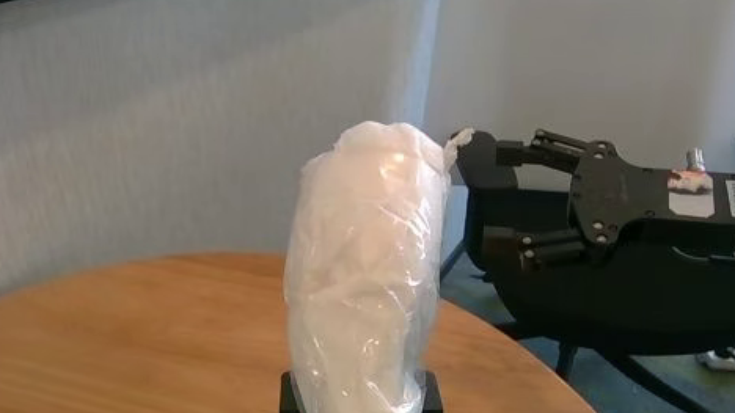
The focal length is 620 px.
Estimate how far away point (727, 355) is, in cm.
149.6
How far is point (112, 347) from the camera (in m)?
0.481
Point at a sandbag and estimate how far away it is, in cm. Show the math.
Location: (363, 305)
Endpoints: (285, 303), (434, 319)
Size in pixels = sqrt((434 - 285)^2 + (319 - 303)^2) = 150 px
Actual size: about 3.9 cm
Distance = focal length * actual size / size in pixels = 620 * 3.9 / 150 = 16.1 cm
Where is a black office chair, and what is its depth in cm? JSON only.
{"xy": [643, 294], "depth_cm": 93.8}
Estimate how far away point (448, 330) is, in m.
0.493
